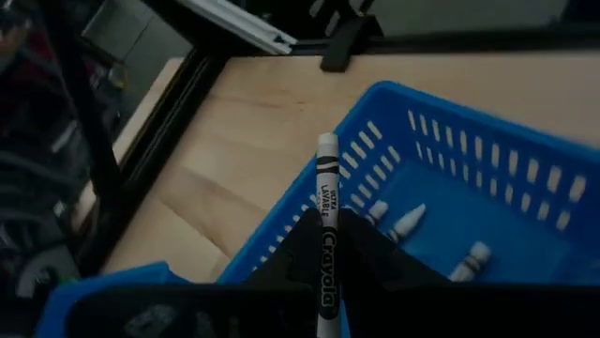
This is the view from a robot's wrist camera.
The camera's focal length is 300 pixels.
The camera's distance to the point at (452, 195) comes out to 16.1 centimeters.
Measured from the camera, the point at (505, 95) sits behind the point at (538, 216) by 3.9 centimeters.
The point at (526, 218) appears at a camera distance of 13.7 centimeters.
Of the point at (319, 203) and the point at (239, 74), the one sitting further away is the point at (239, 74).
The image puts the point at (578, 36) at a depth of 16.1 centimeters.
